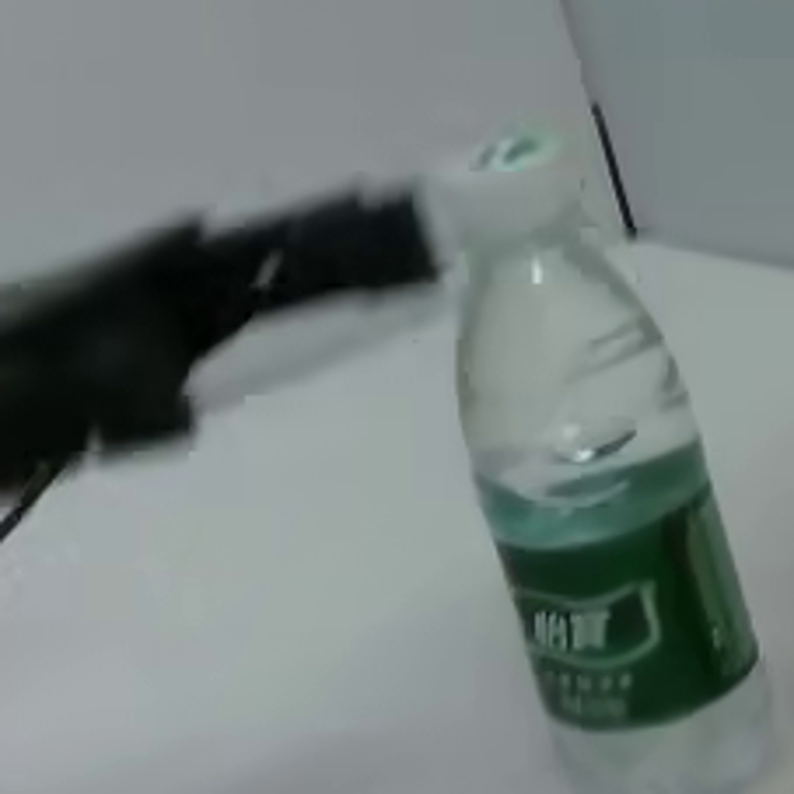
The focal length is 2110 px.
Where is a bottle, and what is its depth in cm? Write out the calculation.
Position in the image: (585, 452)
Edges: (483, 507), (702, 446)
Span in the image = sqrt((702 - 483)^2 + (507 - 446)^2) = 227 px
Actual span ≈ 5.8 cm
Distance = focal length * actual span / span in the image = 2110 * 5.8 / 227 = 53.9 cm
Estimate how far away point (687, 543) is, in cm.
53.6
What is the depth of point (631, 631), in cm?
53.8
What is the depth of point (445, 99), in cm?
104.1
